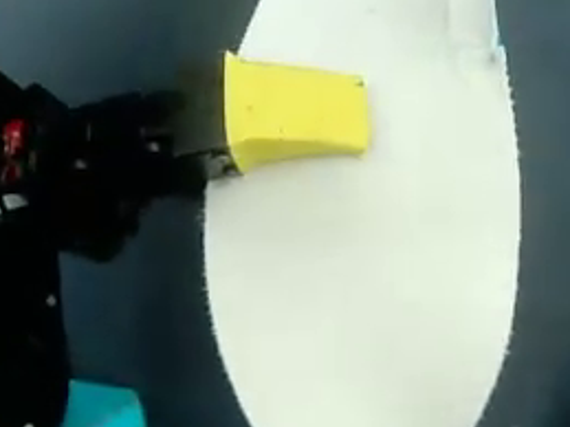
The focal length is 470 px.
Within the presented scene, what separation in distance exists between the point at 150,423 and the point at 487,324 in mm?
297

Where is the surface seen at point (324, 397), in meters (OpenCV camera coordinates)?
(0.009, 0.044, 0.106)

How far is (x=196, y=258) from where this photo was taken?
1.036 ft

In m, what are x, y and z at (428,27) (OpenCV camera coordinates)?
(0.039, -0.057, 0.127)

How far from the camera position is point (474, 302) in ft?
0.348

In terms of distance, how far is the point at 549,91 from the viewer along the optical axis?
0.879 ft

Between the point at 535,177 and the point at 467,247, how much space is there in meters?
0.196

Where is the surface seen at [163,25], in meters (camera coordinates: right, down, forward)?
(-0.097, -0.148, 0.334)

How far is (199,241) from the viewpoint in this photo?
1.034ft

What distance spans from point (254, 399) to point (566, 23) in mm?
316

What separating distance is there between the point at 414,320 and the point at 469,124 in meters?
0.055

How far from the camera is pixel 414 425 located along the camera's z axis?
9.9 centimetres

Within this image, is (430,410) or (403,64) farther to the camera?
(403,64)

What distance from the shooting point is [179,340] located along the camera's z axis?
31.6 cm

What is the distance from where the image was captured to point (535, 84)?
0.886 ft

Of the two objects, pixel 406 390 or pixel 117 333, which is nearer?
pixel 406 390

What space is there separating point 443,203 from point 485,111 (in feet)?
0.099

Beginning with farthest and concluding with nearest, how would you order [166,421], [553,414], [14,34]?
[14,34] > [166,421] > [553,414]

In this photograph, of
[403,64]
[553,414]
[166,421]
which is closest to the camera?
[403,64]

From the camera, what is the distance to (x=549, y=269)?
26.2 centimetres

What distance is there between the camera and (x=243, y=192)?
12.2cm

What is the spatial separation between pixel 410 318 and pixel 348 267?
0.065 ft
